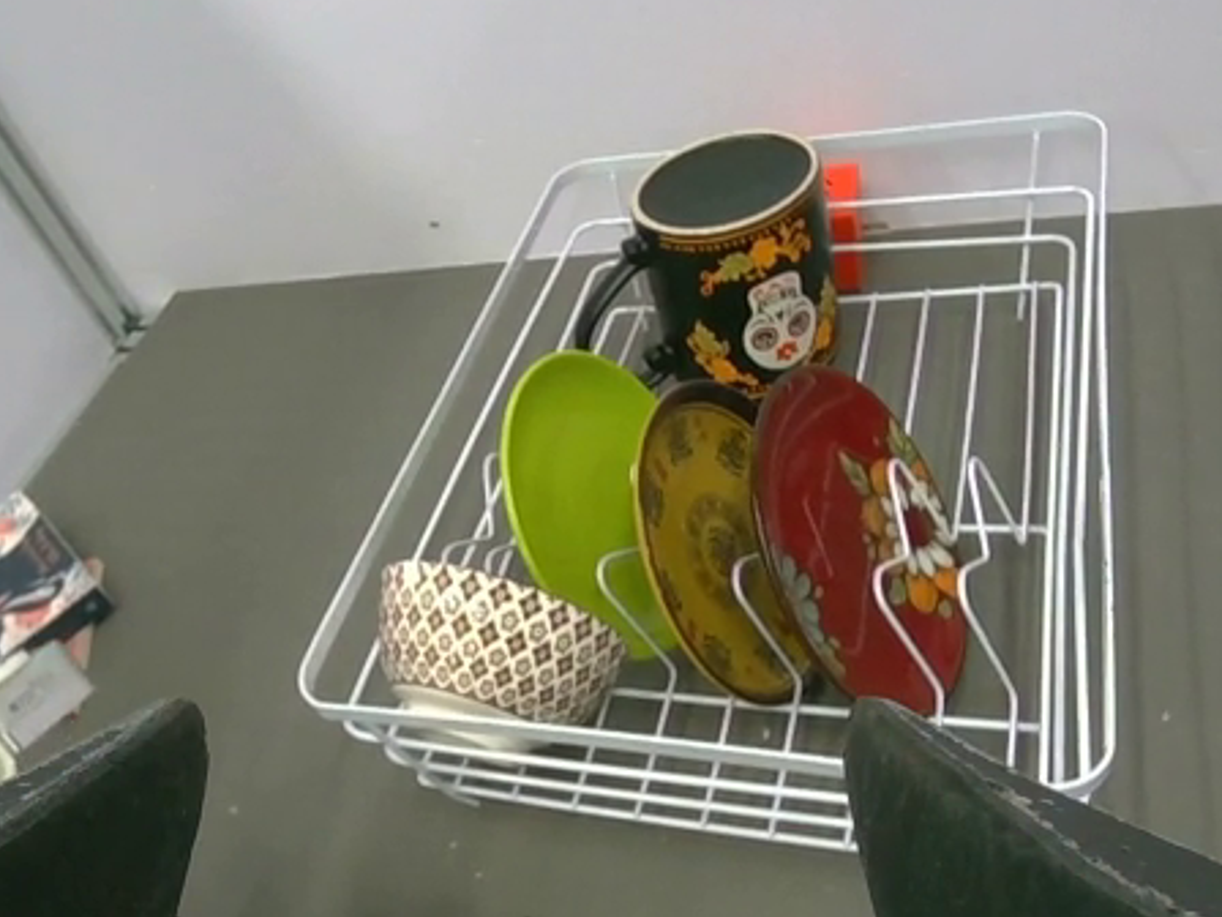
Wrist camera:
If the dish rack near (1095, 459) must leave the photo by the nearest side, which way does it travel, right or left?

Right

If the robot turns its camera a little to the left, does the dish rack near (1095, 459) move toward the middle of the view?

No

